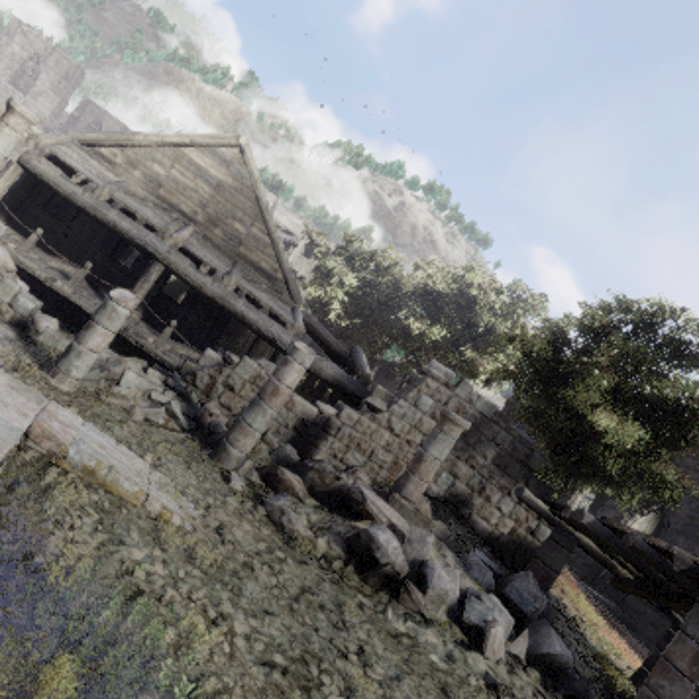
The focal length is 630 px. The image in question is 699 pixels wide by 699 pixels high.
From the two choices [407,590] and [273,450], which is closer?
[407,590]

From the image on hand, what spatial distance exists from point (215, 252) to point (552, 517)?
433 inches

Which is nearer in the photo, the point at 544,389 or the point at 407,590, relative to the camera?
the point at 407,590

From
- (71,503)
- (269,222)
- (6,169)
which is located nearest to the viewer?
(71,503)

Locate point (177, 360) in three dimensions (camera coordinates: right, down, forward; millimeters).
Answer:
(-4645, 265, 16364)

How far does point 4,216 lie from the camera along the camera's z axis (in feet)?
53.8

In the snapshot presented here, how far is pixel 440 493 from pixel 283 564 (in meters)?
7.43

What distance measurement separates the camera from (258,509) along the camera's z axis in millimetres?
10932

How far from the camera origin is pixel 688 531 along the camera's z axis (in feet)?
75.2

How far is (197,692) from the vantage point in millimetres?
6182

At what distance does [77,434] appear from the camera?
8941mm

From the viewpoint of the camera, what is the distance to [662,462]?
51.7ft

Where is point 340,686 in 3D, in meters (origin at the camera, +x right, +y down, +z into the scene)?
(-0.18, 3.90, 7.84)

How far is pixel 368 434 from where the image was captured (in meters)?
15.7

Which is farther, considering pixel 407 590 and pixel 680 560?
pixel 680 560

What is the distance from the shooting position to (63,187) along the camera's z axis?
1505 cm

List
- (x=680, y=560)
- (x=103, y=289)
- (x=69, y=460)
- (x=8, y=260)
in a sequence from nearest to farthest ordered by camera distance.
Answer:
(x=69, y=460) → (x=680, y=560) → (x=8, y=260) → (x=103, y=289)

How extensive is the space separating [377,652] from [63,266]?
494 inches

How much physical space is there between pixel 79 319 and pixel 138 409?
7.06m

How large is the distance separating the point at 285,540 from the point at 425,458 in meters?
3.85

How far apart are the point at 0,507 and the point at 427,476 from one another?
335 inches

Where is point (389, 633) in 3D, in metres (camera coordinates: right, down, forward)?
(0.48, 4.04, 9.71)

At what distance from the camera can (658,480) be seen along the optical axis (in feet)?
54.3
